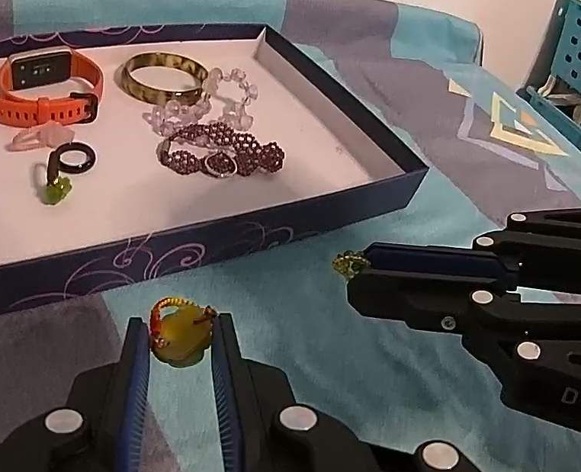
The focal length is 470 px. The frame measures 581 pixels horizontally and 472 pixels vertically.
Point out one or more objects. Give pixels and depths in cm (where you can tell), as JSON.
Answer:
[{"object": "orange watch", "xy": [47, 90]}, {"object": "clear bead bracelet", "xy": [210, 104]}, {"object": "gold bangle", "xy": [161, 79]}, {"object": "black ring", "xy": [74, 158]}, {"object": "purple bead bracelet", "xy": [221, 155]}, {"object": "navy tray", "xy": [96, 280], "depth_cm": 17.1}]

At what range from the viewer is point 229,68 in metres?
0.343

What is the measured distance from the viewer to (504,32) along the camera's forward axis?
2.303 ft

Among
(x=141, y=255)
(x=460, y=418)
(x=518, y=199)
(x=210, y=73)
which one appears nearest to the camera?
(x=141, y=255)

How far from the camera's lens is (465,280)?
0.152 meters

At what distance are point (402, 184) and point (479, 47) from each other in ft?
1.639

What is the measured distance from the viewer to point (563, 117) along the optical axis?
811mm

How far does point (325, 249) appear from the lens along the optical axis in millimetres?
240

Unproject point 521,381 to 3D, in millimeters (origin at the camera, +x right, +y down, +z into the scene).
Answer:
(66, 40, 116)

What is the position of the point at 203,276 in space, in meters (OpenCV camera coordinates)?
(-0.038, 0.018, 0.204)

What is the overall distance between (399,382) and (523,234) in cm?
8.2

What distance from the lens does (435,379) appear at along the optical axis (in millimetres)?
206

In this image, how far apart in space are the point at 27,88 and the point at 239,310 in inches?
7.75

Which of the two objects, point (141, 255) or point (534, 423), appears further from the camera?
point (534, 423)

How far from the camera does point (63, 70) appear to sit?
0.260 m

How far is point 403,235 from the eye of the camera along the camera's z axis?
0.269 m

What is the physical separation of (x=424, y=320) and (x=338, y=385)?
0.184 feet

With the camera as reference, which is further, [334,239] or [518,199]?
[518,199]
